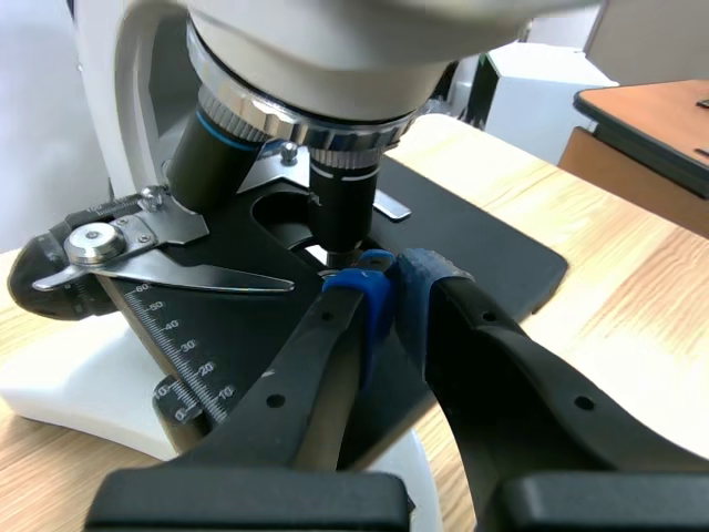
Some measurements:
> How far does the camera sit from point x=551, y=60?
Roughly 68.6 inches
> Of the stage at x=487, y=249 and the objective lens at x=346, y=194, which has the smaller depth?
The objective lens
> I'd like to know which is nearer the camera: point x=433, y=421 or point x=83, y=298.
Point x=83, y=298
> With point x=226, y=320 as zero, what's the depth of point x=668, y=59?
Roughly 66.2 inches
